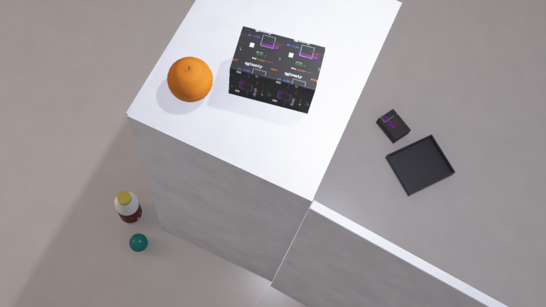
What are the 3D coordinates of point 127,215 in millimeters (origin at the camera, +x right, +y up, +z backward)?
(-327, -139, -1390)

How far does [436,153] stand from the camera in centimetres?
160.2

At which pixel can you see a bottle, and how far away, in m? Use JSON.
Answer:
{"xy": [128, 208], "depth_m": 1.369}

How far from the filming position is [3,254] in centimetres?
141.5

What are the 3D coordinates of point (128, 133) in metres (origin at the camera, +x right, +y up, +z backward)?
(-0.361, 0.050, -1.550)

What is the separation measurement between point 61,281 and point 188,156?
0.669m

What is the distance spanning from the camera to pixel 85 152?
1.522 m

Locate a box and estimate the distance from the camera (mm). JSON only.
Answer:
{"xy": [393, 126], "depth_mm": 1596}

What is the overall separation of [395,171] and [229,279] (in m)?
0.497

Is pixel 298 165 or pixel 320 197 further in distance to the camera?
pixel 320 197

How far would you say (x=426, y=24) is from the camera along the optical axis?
5.744 feet

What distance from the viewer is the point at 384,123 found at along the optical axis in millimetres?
1596

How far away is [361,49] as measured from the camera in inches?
37.40

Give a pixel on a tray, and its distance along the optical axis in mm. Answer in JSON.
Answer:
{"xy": [420, 164], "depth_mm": 1586}

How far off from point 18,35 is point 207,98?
95.5 centimetres

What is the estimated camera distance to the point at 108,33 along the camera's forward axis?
1.650 metres

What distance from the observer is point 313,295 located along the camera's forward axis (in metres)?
1.294

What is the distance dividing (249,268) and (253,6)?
674 mm

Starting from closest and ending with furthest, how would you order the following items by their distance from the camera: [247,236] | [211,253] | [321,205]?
[321,205]
[247,236]
[211,253]

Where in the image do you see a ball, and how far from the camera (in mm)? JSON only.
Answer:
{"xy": [138, 242], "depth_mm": 1409}

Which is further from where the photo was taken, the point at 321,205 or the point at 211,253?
the point at 211,253
